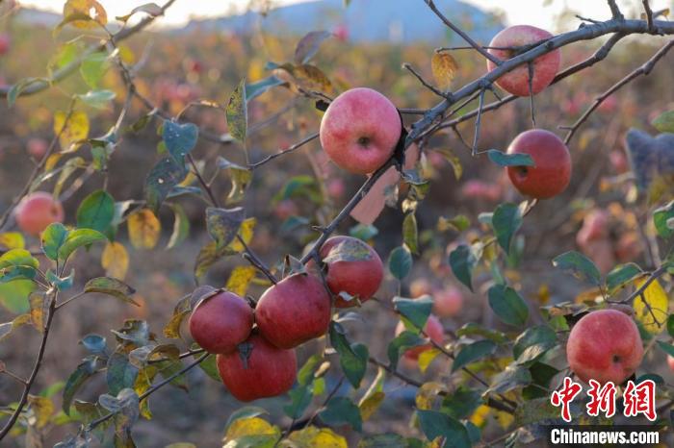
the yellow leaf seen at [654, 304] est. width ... 3 cm
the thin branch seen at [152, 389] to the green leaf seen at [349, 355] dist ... 21 cm
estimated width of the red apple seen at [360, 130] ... 8 cm
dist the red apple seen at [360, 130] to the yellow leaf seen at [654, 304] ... 40 cm
